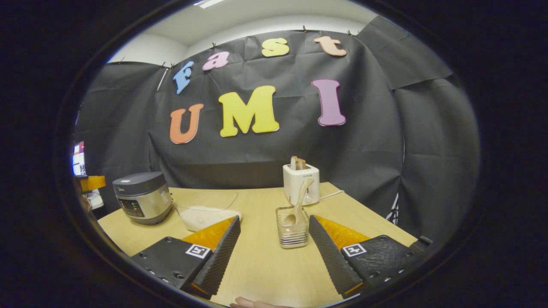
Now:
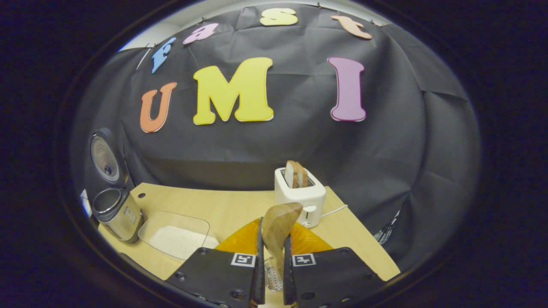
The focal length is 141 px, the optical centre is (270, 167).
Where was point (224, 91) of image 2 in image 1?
[243, 111]
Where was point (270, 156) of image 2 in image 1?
[279, 156]
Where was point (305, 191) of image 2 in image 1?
[304, 171]
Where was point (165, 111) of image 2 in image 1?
[195, 127]
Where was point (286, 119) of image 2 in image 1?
[288, 129]
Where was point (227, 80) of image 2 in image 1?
[245, 103]
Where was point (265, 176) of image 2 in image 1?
[276, 173]
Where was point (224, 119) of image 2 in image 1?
[244, 131]
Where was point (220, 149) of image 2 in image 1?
[241, 153]
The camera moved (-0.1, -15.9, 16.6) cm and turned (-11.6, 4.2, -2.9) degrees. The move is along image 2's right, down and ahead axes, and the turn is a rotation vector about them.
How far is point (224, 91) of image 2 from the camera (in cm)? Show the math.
Match in image 1: (243, 111)
Lens distortion: too large to triangulate
Depth by eye ≈ 45.6 cm
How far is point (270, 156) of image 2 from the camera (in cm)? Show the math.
Match in image 1: (279, 156)
Lens distortion: small
Corrected for the turn = (279, 156) rotated by (11.6, -4.2, 2.9) degrees = (270, 127)
Shift in y = 127 − 156 = -29 px
Pixels from centre = 127 − 167 = -40 px
Depth = (focal length × move down − pixels from centre × move ahead) ÷ shift = (141 × (-15.9) − (-40) × 16.6) ÷ (-29) = (-2241.9 − (-664)) ÷ (-29) = -1577.9 ÷ (-29) = 54.4 cm
